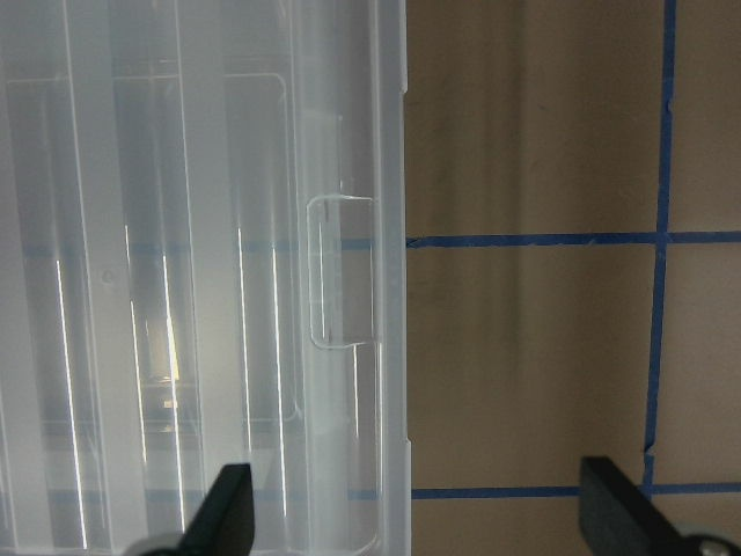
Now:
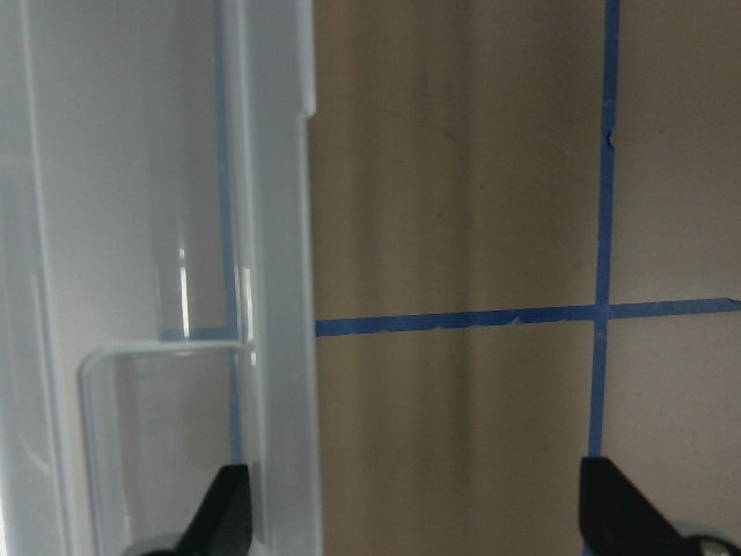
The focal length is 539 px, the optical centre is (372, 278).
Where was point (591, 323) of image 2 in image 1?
[652, 246]
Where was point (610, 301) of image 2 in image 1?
[669, 230]
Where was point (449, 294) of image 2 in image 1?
[541, 222]
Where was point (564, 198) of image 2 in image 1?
[631, 152]
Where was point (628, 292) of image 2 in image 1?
[684, 223]
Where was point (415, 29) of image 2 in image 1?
[518, 36]
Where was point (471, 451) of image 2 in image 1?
[557, 337]
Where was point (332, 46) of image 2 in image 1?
[461, 52]
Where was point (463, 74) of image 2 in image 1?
[553, 65]
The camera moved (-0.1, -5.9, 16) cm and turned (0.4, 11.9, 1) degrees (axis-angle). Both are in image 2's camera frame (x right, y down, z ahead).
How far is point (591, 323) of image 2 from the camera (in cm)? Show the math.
Match in image 1: (652, 246)
Lens distortion: small
Corrected for the turn = (652, 246) rotated by (-0.4, -11.9, -1) degrees = (521, 249)
Disparity in y = 249 - 323 = -74 px
Pixels from centre = 249 - 278 = -29 px
Depth = (focal length * move down - pixels from centre * move ahead) / disparity = (539 * (-5.9) - (-29) * 16) / (-74) = (-3180.1 - (-464)) / (-74) = -2716.1 / (-74) = 36.7 cm
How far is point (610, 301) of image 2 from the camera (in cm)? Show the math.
Match in image 1: (669, 230)
Lens distortion: small
Corrected for the turn = (669, 230) rotated by (-0.4, -11.9, -1) degrees = (535, 234)
Disparity in x = 535 - 610 = -75 px
Pixels from centre = 535 - 372 = 163 px
Depth = (focal length * move right - pixels from centre * move ahead) / disparity = (539 * (-0.1) - 163 * 16) / (-75) = (-53.9 - 2608) / (-75) = -2661.9 / (-75) = 35.5 cm
